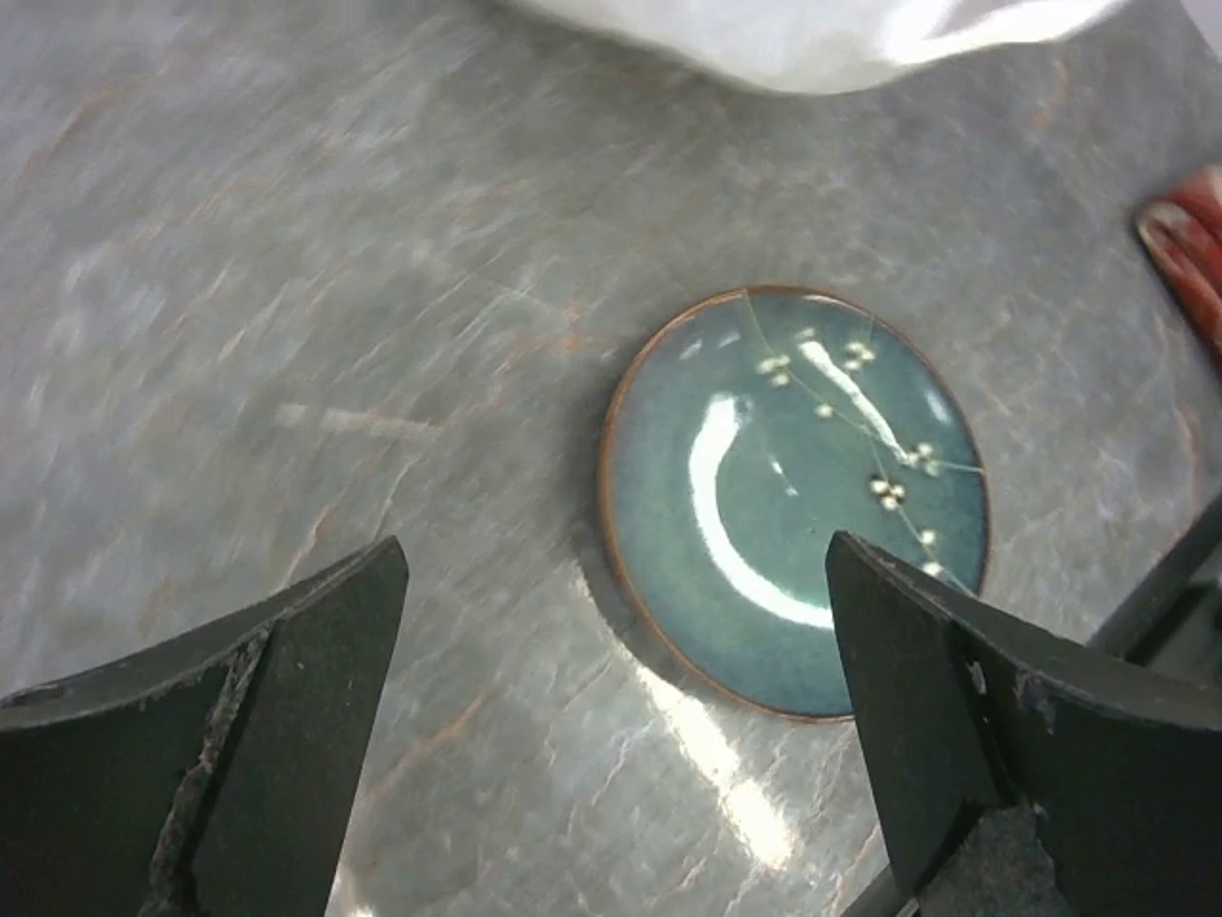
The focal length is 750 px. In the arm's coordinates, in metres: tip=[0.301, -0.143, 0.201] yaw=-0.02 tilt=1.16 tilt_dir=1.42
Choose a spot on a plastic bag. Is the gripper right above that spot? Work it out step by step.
Plastic bag: pixel (783, 46)
Where the gripper would land: (499, 615)
Gap right in the picture ≈ 0.081 m
Gap up in the picture ≈ 0.198 m
Picture right, in the arm's axes = (cos(yaw), sin(yaw)) = (cos(-0.02), sin(-0.02)) = (1.000, -0.020)
Picture up, in the arm's axes = (-sin(yaw), cos(yaw)) = (0.020, 1.000)
Move = gap right × picture right + gap up × picture up = 0.081 × (1.000, -0.020) + 0.198 × (0.020, 1.000) = (0.085, 0.196) m
Goal = tip + move = (0.301, -0.143) + (0.085, 0.196) = (0.386, 0.053) m
Length of the move = √(0.085² + 0.196²) = 0.214 m
Lined up (within 0.02 m)? 0.214 ≥ 0.02, so no
